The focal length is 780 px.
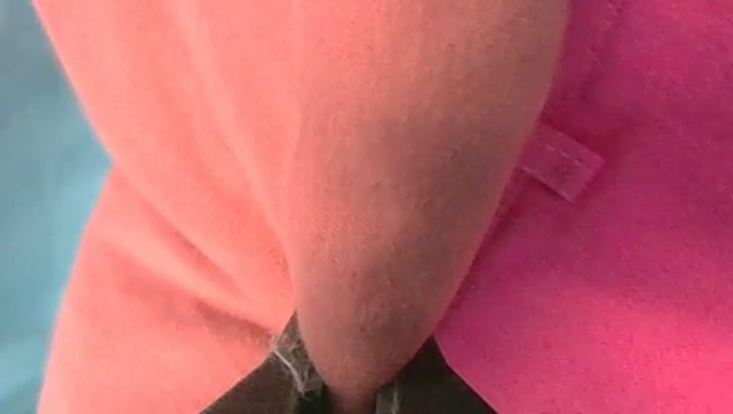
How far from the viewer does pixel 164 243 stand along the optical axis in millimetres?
161

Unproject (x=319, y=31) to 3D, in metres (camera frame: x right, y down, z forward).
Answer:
(-0.007, -0.027, 0.123)

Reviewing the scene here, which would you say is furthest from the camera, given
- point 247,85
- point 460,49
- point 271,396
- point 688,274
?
point 688,274

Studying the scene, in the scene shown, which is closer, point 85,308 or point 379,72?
point 379,72

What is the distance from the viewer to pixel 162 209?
0.515 ft

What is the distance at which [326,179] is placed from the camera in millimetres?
118

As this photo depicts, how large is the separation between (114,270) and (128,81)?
41 mm

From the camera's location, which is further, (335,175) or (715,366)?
(715,366)

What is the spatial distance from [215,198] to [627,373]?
0.320 feet

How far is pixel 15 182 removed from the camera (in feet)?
0.926

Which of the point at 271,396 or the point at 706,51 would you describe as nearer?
the point at 271,396

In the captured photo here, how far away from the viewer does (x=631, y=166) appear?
0.160 metres

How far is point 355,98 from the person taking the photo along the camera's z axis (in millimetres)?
118

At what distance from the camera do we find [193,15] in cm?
14.5

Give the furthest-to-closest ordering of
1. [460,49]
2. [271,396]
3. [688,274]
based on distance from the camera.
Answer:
[688,274] → [460,49] → [271,396]

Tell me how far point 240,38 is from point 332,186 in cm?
3.9

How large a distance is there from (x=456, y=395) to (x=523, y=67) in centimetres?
5.2

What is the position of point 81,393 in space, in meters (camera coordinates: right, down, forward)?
(-0.063, 0.042, 0.177)

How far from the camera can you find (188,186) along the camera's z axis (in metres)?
0.152

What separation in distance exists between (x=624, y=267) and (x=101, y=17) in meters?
0.119

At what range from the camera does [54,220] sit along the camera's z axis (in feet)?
1.010

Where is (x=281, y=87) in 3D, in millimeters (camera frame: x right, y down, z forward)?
(-14, -20, 135)
